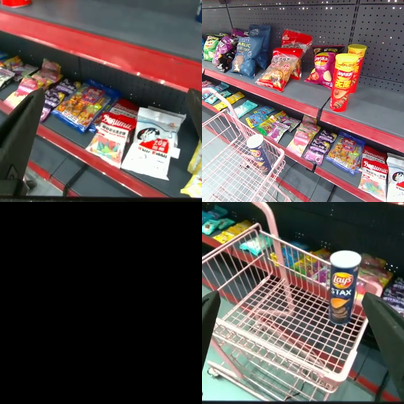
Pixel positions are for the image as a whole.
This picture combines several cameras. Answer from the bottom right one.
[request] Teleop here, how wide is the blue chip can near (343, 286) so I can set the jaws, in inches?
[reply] About 2.5 inches.
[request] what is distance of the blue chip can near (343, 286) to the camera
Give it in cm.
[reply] About 44.4 centimetres.
